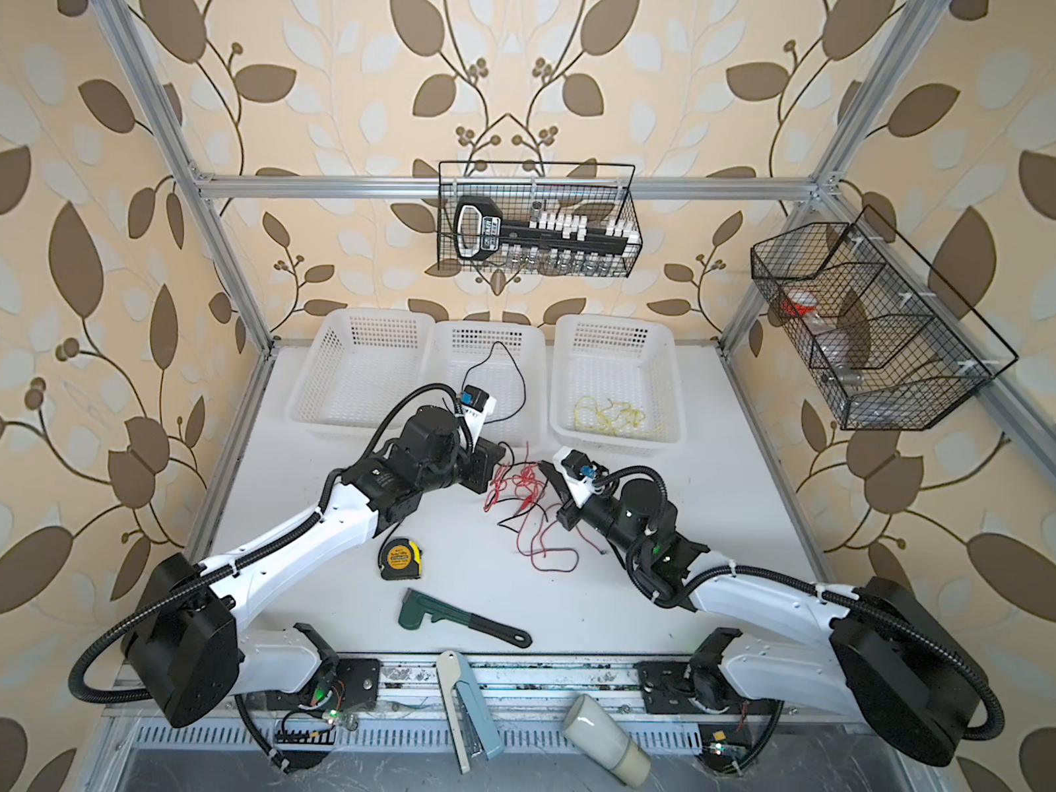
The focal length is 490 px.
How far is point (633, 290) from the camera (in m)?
1.138
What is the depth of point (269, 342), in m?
1.249
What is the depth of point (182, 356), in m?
0.911
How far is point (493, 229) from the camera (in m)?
0.850
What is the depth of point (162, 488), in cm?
87.8
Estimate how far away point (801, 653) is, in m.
0.559
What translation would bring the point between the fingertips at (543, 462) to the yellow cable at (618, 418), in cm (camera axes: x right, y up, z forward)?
20.3, 5.9, 25.5
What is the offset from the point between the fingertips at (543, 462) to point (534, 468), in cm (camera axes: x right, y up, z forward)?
-1.3, -1.1, 1.4
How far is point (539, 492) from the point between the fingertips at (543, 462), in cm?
9.5
